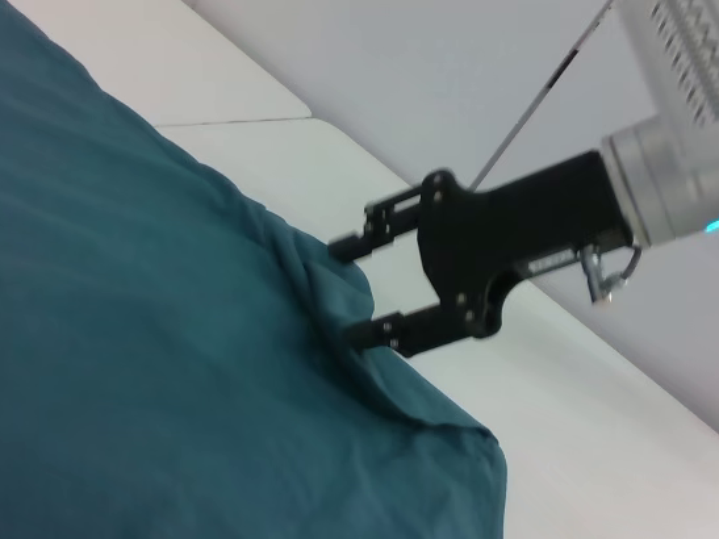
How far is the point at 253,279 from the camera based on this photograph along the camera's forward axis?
1.654 ft

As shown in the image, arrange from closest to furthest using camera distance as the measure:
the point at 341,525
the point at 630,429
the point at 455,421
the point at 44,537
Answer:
the point at 44,537 < the point at 341,525 < the point at 455,421 < the point at 630,429

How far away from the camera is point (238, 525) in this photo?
33.6 centimetres

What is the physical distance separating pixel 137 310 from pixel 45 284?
0.047 meters

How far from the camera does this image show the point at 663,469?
63.2cm

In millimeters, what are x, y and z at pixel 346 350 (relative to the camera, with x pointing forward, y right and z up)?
(478, -8, -48)

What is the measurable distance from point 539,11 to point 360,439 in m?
0.497

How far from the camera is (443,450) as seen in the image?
46.7cm

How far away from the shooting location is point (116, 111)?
58.3cm

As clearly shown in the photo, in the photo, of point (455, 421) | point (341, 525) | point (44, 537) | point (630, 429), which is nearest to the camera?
point (44, 537)

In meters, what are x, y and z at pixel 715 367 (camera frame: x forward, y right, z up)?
(0.768, 0.335, -0.092)

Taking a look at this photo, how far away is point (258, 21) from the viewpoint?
0.889 m

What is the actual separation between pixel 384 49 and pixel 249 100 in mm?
157

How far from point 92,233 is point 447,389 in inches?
9.81

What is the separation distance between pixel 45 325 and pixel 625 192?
0.907ft

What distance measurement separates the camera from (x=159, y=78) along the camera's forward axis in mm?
693

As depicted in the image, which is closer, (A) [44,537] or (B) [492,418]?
(A) [44,537]

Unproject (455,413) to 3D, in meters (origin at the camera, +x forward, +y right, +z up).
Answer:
(0.501, 0.060, -0.090)

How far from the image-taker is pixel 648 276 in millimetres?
774

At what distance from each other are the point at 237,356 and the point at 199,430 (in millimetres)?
68

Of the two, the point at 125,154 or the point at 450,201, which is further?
the point at 125,154

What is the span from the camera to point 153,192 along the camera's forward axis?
0.521 m
